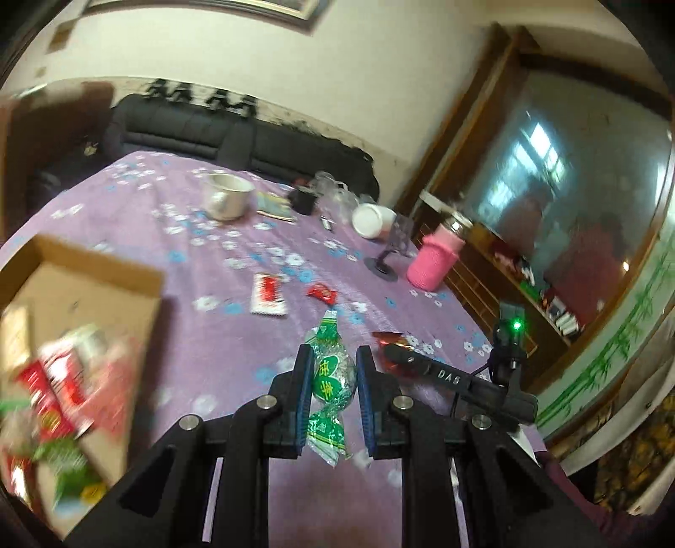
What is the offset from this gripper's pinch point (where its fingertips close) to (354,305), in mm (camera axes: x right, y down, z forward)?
(31, -3, 260)

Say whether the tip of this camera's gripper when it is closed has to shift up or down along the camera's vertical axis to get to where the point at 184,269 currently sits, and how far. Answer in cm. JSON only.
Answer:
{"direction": "up", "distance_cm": 5.3}

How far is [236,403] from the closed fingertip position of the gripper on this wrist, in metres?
0.124

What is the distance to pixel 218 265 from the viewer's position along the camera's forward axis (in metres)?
0.316

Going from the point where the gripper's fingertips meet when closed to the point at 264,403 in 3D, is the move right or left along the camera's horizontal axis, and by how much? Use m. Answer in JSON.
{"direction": "left", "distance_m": 0.022}

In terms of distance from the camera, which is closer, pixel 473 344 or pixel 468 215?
pixel 473 344

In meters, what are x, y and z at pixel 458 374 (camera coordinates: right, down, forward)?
(0.108, 0.077, 0.196)

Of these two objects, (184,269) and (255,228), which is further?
(255,228)

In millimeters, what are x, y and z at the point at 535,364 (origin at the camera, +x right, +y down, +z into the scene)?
(787, 312, 749)

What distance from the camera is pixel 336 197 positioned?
0.630m

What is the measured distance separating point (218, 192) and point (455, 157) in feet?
4.770

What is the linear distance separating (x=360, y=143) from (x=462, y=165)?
708 millimetres

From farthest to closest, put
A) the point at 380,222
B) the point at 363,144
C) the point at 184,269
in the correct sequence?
the point at 363,144, the point at 380,222, the point at 184,269

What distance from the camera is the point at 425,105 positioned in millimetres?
1510

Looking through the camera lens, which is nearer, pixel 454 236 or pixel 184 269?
pixel 184 269

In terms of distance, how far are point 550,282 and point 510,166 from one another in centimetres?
77.0

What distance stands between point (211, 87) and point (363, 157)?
1108mm

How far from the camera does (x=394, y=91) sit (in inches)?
55.20

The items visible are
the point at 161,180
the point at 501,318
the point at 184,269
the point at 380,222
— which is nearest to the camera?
the point at 501,318

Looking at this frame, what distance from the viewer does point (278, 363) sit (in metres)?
0.249

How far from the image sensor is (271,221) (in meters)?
0.487

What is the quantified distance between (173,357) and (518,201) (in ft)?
5.202

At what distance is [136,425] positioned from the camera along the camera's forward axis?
0.130 m

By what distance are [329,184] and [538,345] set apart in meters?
1.132

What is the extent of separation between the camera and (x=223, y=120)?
3.709 feet

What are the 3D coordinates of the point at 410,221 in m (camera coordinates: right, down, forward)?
(0.157, -0.131, 0.509)

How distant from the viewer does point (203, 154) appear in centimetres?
114.8
